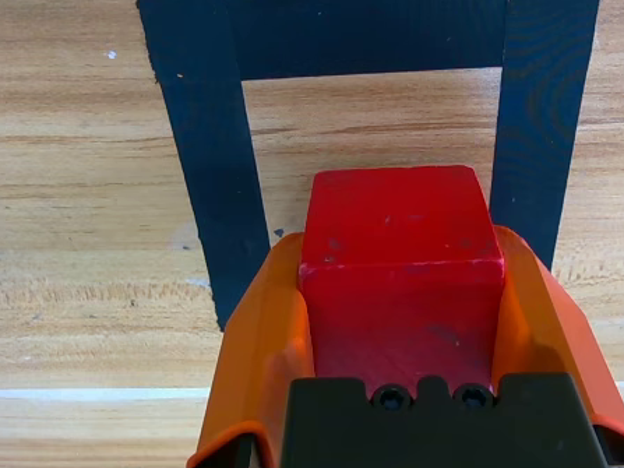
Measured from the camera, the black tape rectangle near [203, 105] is 13.8 centimeters away.
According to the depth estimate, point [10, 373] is 20.4 centimeters from the camera.
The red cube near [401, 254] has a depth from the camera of 10.7 centimeters.
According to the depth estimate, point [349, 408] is 7.3 centimeters from the camera.
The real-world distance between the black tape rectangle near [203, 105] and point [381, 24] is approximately 4.8 centimeters.
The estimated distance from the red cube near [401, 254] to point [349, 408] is 4.0 centimeters.
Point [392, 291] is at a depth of 10.7 centimeters.
